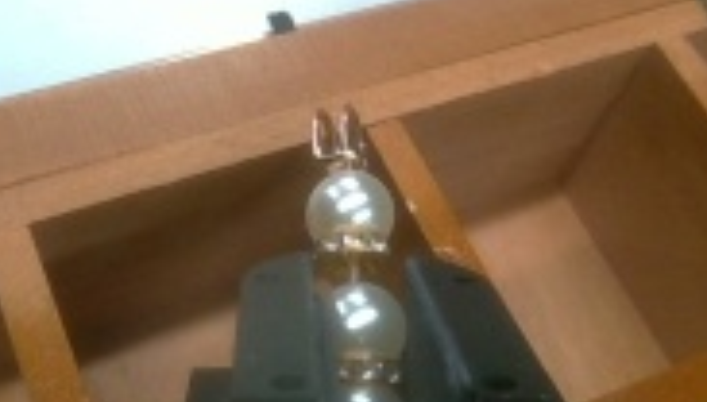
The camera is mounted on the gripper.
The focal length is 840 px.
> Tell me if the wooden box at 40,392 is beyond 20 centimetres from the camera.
Nope.
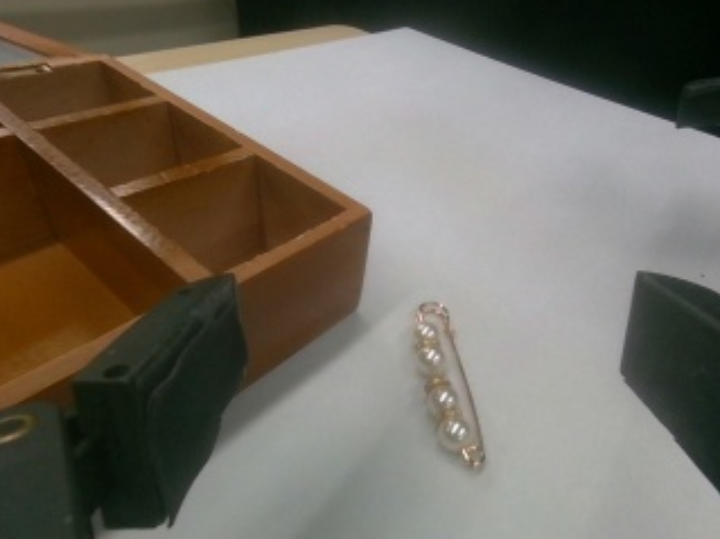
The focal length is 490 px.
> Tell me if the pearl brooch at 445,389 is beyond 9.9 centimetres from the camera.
Yep.
